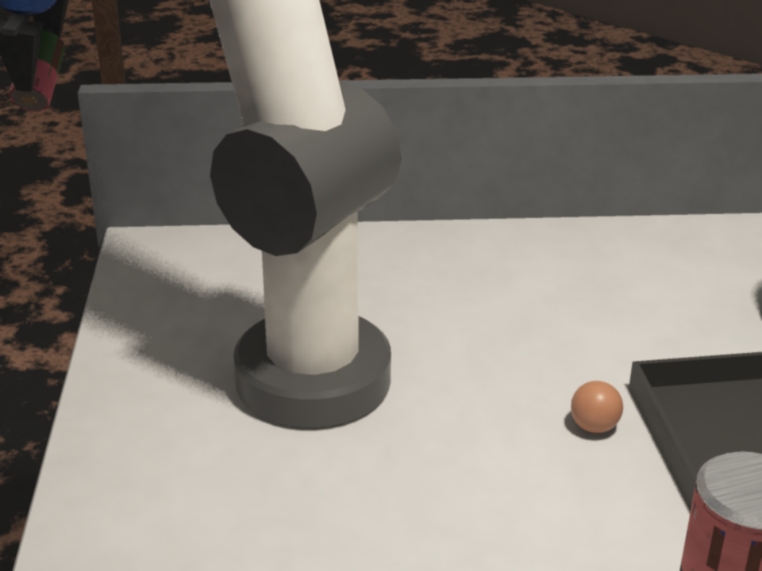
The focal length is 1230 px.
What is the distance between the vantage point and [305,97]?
842mm

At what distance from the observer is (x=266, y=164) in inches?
33.22

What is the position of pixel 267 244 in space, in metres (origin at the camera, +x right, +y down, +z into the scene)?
(-0.081, -0.029, 0.879)

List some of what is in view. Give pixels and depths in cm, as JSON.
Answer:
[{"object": "ball", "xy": [597, 406], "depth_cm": 92.2}]

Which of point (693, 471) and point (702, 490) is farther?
point (693, 471)

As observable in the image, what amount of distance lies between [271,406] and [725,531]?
37.3cm

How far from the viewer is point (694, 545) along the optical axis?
2.383 ft

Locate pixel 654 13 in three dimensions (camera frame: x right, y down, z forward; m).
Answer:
(0.835, -0.832, 3.753)

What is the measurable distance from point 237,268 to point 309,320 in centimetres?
24.5

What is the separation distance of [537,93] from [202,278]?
361mm

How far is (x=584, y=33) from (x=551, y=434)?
3.031 metres

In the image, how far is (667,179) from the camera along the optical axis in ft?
4.008

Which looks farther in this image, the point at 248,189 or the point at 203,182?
the point at 203,182

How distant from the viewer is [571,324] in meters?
1.073

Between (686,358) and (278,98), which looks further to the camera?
(686,358)

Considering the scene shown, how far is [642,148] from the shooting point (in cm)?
120.2

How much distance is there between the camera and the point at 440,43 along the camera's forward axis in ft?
12.210

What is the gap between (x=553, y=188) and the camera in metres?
1.220
